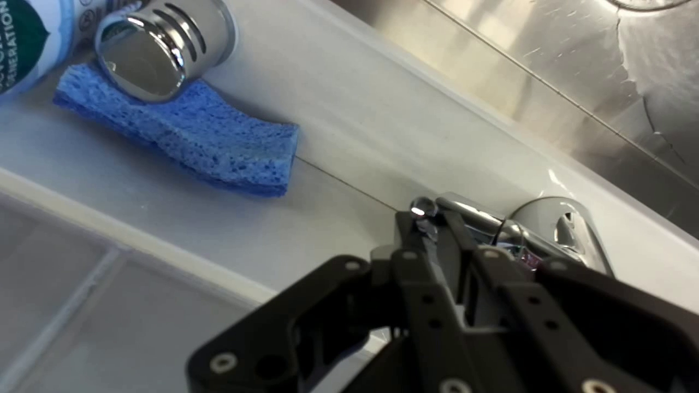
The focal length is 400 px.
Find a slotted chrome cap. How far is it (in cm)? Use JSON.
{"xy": [147, 54], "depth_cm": 17.6}
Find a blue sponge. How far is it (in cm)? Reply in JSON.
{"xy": [191, 136], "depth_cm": 19.7}
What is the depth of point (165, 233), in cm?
19.2
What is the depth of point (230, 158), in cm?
19.5
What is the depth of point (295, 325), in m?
0.09
